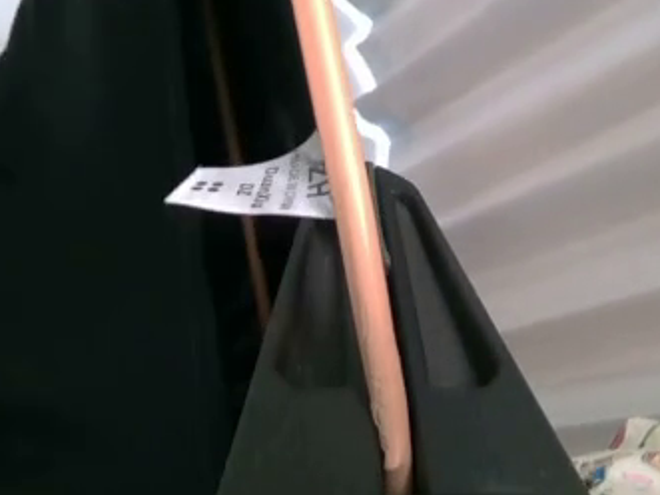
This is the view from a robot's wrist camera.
<question>What distance separates the spot at column 477, row 164 from the camera? Use a full sentence.</question>
<answer>The distance from the camera to the spot at column 477, row 164 is 1.41 m.</answer>
<question>What distance separates the spot at column 613, row 252 from the camera? Use a full sentence.</question>
<answer>The distance from the camera to the spot at column 613, row 252 is 1.18 m.</answer>
<question>What distance separates the spot at column 633, row 90 from the camera? Use a full sentence.</question>
<answer>The distance from the camera to the spot at column 633, row 90 is 1.14 m.</answer>
